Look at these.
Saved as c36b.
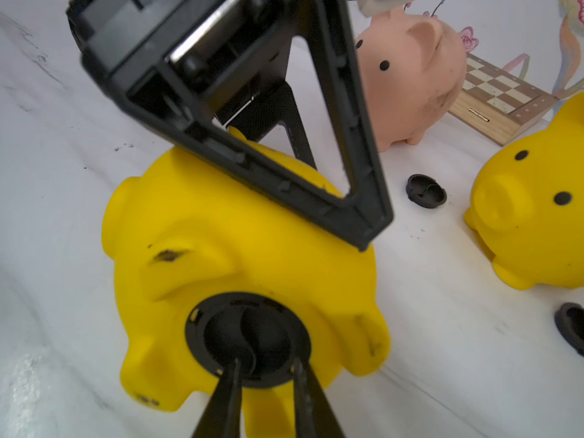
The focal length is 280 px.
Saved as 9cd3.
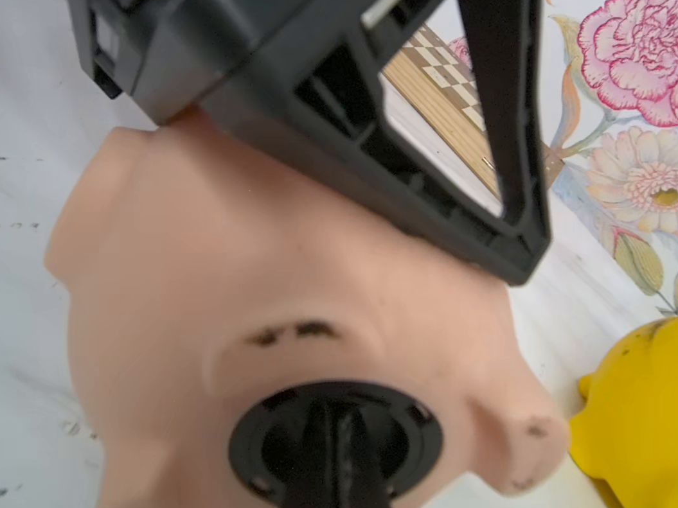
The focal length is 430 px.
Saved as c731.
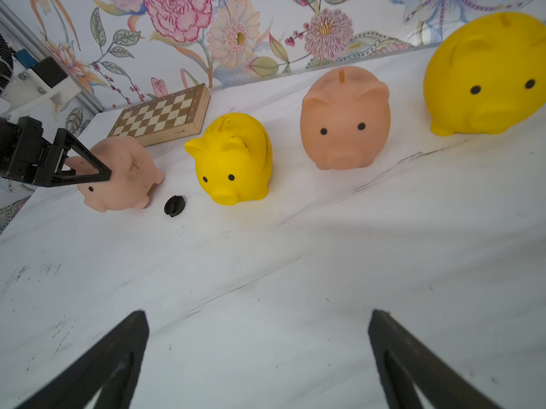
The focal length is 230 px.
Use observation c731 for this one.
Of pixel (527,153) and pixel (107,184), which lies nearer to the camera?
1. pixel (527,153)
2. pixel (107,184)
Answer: 1
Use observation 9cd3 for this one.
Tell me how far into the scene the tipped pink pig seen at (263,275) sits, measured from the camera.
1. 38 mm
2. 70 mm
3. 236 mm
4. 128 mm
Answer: 2
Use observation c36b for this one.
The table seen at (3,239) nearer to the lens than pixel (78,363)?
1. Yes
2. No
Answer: 2
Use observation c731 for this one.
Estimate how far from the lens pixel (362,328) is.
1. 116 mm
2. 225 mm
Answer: 2
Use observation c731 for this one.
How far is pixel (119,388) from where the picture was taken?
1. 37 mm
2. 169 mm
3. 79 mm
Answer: 3
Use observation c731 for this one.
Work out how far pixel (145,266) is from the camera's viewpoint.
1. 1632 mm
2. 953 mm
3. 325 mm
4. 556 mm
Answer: 3
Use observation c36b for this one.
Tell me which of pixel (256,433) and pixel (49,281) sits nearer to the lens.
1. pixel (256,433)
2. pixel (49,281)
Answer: 1
